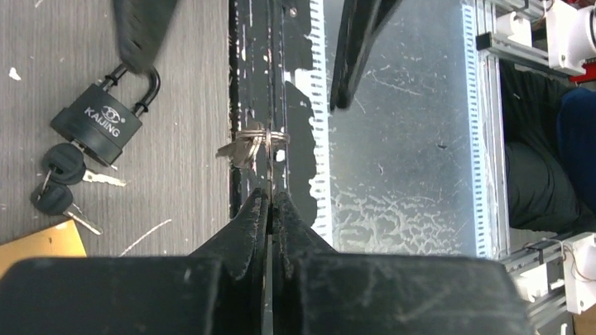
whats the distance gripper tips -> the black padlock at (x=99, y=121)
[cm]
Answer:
20.6 cm
